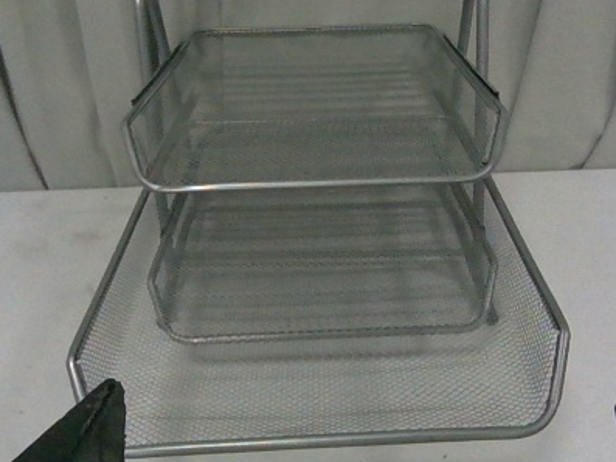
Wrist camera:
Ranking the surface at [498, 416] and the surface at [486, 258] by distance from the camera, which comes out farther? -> surface at [486, 258]
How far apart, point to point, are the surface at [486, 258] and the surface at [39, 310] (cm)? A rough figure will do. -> 39
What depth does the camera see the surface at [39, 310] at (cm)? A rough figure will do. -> 56
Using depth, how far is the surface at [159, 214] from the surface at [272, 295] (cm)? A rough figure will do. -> 12
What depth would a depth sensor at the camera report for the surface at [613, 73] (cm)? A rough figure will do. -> 70
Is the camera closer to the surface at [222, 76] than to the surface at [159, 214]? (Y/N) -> N.
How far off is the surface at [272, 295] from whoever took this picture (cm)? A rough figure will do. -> 56
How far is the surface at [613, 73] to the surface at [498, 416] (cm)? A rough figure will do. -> 54
